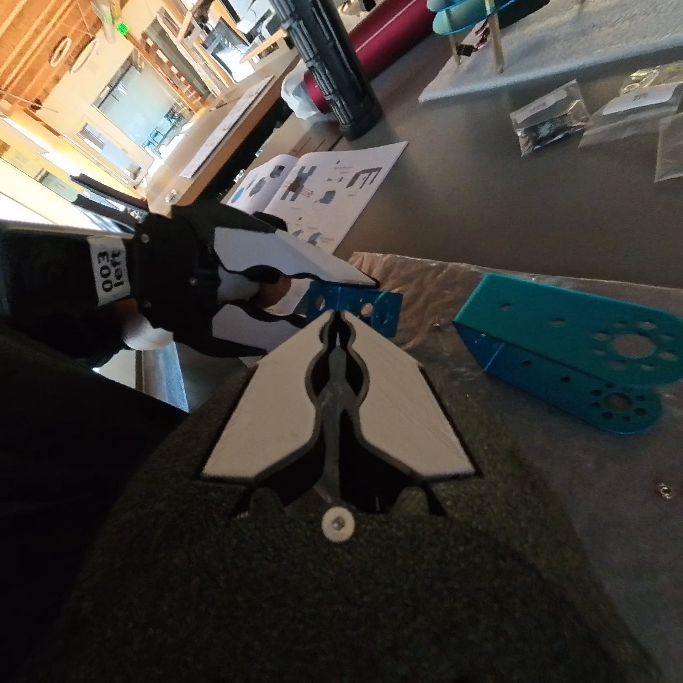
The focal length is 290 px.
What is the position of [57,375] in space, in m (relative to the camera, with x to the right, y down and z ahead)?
(-0.248, 0.030, 0.250)

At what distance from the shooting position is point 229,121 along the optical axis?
3.345 ft

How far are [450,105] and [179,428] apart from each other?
0.37 m

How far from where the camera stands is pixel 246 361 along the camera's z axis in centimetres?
28.9

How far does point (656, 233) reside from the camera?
0.455 feet

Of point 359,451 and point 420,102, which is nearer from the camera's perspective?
point 359,451

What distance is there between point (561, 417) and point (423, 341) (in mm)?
80

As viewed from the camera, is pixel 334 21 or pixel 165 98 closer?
pixel 334 21

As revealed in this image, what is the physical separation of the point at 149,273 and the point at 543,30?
38.1 cm

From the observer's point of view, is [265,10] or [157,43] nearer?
[265,10]

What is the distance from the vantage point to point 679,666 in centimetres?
8.6

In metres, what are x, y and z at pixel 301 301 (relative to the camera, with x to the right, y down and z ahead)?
(-0.040, -0.040, 0.286)

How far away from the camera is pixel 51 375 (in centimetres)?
24.7

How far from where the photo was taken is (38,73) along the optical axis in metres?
4.10

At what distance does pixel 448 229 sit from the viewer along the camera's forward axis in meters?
0.22

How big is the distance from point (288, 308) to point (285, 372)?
0.684ft

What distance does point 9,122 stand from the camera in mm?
3937
